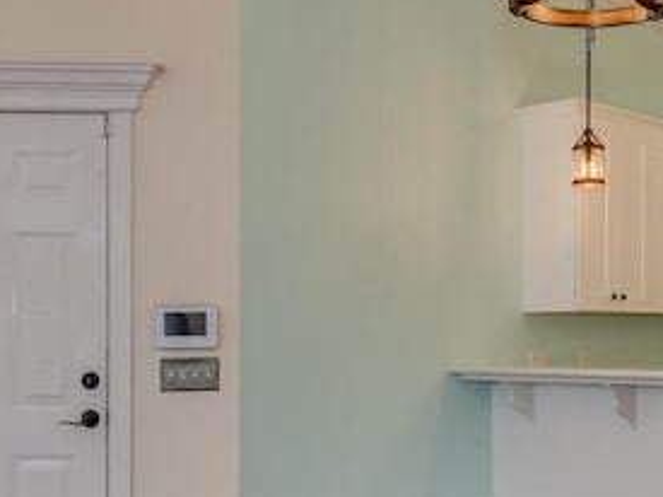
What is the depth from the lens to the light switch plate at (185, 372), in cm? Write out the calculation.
Edge pixels: (158, 375), (220, 374)
True size across the view ≈ 23.7 cm
Apparent size = √((220 − 158)² + (375 − 374)²) = 62 px
Focal length ≈ 1090 px
Depth = focal length × true size ÷ apparent size = 1090 × 23.7 ÷ 62 = 416.7 cm
